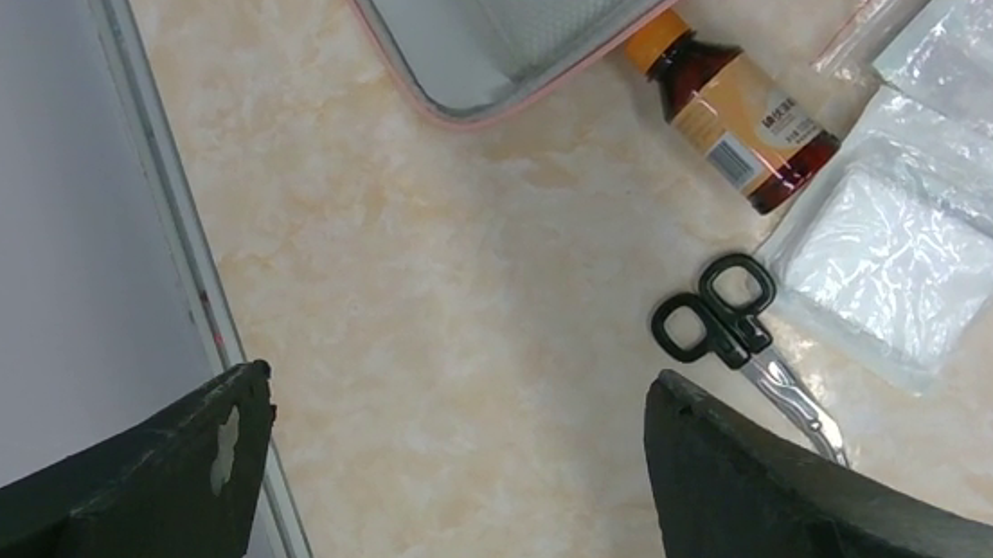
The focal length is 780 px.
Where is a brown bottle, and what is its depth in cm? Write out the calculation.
Position in the image: (731, 110)
Edges: (646, 23), (805, 182)
Size in pixels = √((805 − 646)² + (182 − 23)²) = 225 px
Actual size ≈ 9.7 cm
Depth = focal length × actual size / size in pixels = 780 × 9.7 / 225 = 33.6 cm
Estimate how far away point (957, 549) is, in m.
0.067
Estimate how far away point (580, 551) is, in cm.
42.6
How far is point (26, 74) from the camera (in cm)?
45.7
